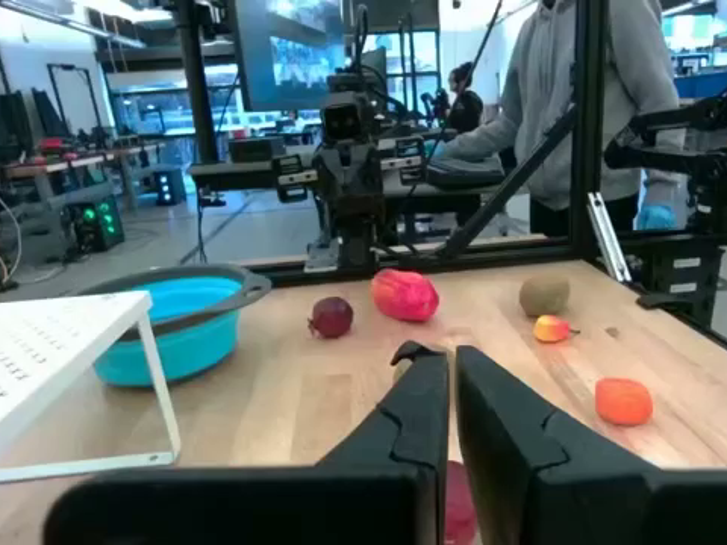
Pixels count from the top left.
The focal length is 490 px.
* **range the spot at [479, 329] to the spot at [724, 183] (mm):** 519
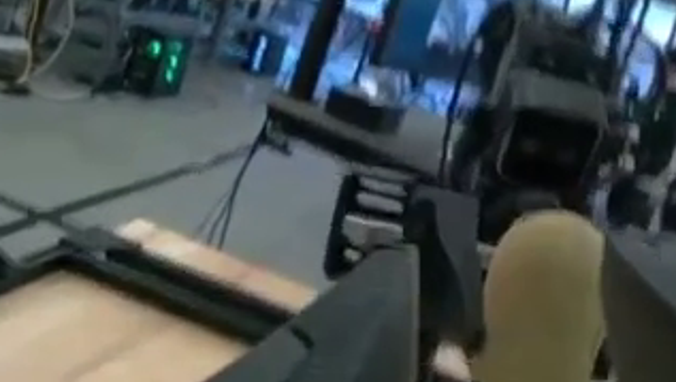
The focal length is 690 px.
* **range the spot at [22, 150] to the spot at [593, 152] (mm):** 3506
